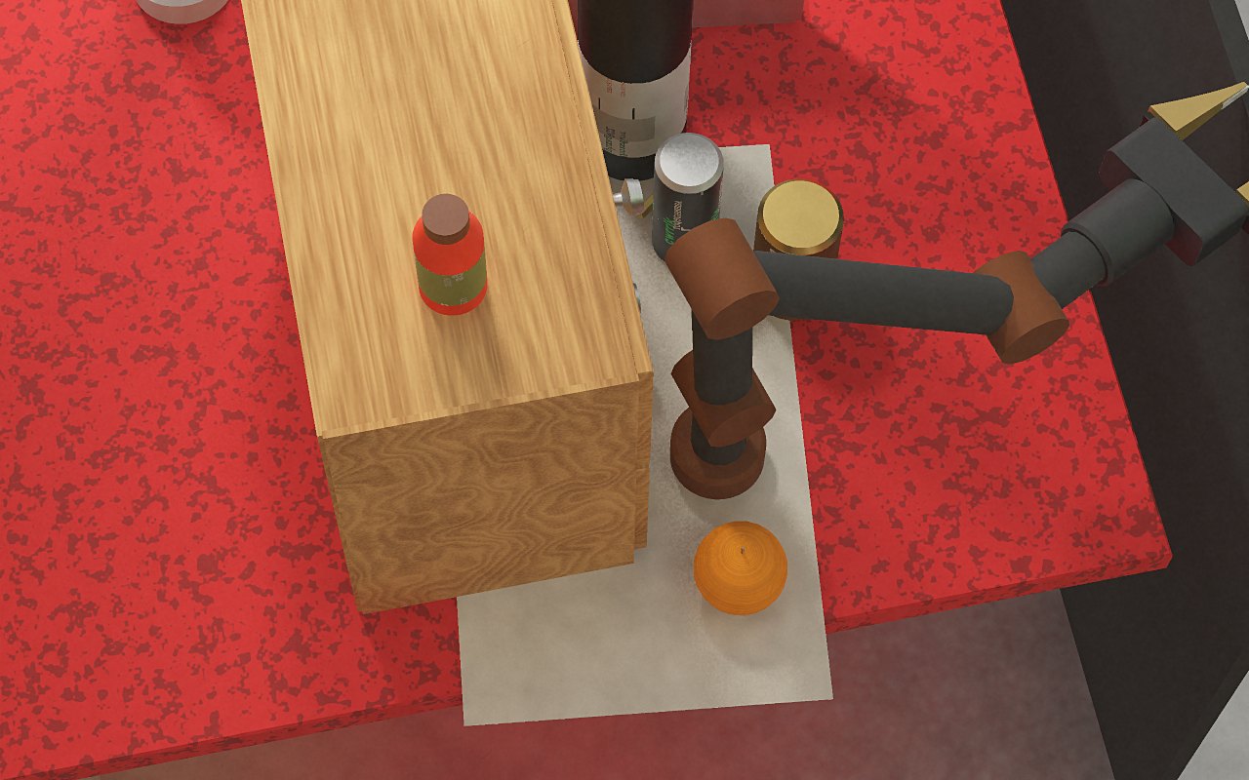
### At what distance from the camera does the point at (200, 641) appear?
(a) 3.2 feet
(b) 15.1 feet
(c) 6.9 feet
(c) 6.9 feet

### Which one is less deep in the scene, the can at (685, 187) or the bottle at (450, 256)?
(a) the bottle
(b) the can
(a) the bottle

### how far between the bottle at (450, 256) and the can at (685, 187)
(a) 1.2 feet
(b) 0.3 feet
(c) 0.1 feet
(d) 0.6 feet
(a) 1.2 feet

